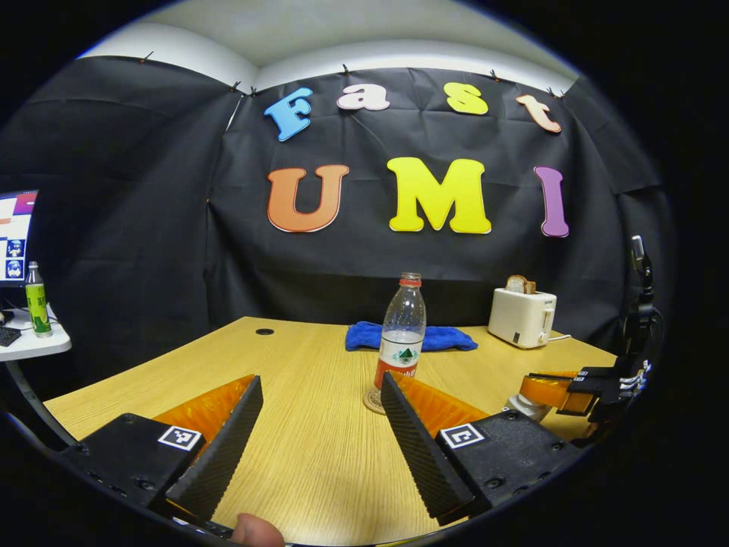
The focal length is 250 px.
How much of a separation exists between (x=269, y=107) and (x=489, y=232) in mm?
1139

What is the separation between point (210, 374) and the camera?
327 mm

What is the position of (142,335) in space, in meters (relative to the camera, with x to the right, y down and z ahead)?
(-0.707, 0.230, 0.513)

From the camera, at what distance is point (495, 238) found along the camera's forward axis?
2.355 feet

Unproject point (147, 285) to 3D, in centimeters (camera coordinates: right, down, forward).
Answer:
(-69.2, 3.9, 55.1)

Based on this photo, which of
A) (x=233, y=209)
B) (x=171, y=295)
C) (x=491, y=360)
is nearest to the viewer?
(x=491, y=360)

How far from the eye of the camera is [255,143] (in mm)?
813

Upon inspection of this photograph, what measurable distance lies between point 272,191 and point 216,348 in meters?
0.640

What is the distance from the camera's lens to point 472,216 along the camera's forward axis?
28.37 inches

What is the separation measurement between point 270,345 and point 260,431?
0.323 metres

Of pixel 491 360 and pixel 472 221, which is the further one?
pixel 472 221

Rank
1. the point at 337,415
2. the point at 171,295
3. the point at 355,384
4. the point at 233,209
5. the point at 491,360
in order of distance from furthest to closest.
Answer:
the point at 233,209 > the point at 171,295 > the point at 491,360 > the point at 355,384 > the point at 337,415

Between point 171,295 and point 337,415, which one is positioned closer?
point 337,415

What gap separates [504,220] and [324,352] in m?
0.730

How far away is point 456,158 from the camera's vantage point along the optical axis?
0.726 metres

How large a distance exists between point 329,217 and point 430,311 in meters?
0.471

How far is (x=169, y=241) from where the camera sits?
0.632m

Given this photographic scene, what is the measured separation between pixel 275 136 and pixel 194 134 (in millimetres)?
359

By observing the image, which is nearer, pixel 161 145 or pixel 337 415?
pixel 337 415

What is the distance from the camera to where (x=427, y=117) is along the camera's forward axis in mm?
742

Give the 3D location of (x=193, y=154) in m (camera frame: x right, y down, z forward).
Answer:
(-0.656, -0.557, 0.679)

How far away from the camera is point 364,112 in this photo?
2.568 feet

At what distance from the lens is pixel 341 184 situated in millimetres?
774
